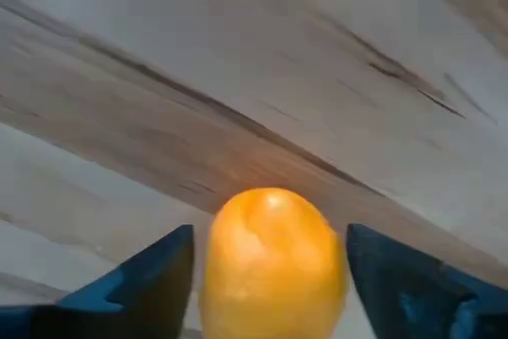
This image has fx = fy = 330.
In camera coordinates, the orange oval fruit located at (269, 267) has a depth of 96 mm.
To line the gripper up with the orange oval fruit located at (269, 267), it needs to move 4 mm to the left.
